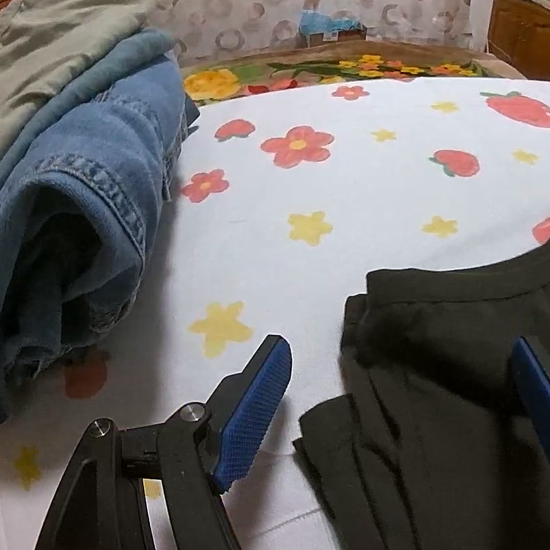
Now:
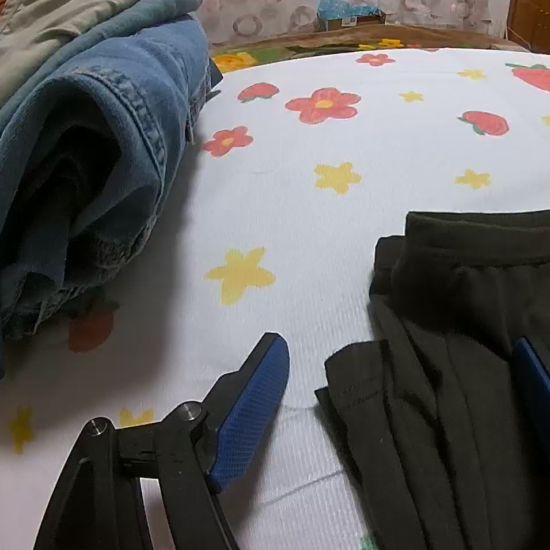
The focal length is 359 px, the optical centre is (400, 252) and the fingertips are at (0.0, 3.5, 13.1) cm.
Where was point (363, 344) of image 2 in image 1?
[332, 400]
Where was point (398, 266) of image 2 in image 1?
[365, 320]
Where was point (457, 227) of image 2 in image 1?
[421, 278]
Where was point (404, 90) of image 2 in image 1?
[376, 128]
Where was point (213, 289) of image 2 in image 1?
[197, 342]
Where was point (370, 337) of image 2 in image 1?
[339, 390]
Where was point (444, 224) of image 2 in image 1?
[408, 277]
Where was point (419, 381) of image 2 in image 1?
[381, 430]
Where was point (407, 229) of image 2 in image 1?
[372, 285]
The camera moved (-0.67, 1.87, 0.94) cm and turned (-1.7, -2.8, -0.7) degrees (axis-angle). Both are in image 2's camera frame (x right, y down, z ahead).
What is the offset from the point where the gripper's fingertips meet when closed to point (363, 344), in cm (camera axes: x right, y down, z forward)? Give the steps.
Match in image 1: (332, 400)
Lens distortion: too large to triangulate
Depth by eye ≈ 11.2 cm
Right of the camera = (x − centre x) × depth ÷ focal length = (363 − 400) × 11.2 ÷ 359 = -1.2 cm
Down from the camera = (y − centre y) × depth ÷ focal length = (344 − 252) × 11.2 ÷ 359 = 2.9 cm
From the fingertips = (right, down, depth) − fingertips = (-1.2, 2.9, 11.2) − (0.0, 3.5, 13.1) = (-1.2, -0.6, -1.9) cm
Between the fingers? yes
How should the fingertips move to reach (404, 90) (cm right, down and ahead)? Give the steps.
Match in image 1: (376, 128)
Lens distortion: too large to triangulate
Depth by eye ≈ 25.2 cm
Right of the camera ≈ 0.3 cm
Down from the camera ≈ -12.2 cm
From the fingertips = (right, down, depth) − fingertips = (0.3, -12.2, 25.2) − (0.0, 3.5, 13.1) = (0.3, -15.7, 12.1) cm
Between the fingers? no
